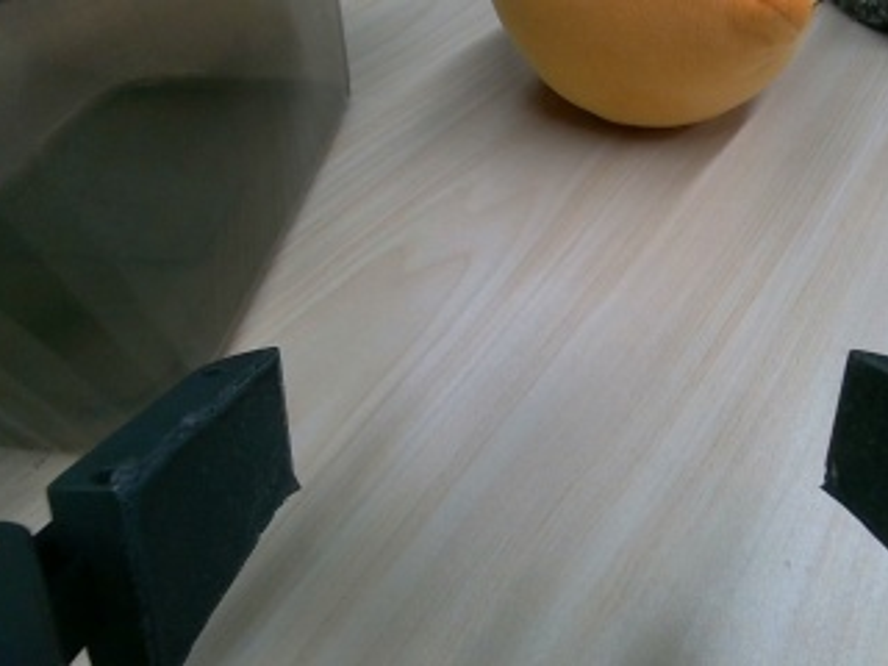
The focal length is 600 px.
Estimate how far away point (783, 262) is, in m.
0.20
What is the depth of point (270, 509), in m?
0.09
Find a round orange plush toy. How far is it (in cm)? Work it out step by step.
Location: (659, 62)
Edge pixels: (531, 63), (786, 63)
Apparent size = 786 − 531 = 255 px
Physical size ≈ 8.9 cm
Distance = focal length × physical size ÷ apparent size = 600 × 8.9 ÷ 255 = 20.9 cm
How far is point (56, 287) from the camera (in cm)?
12.2
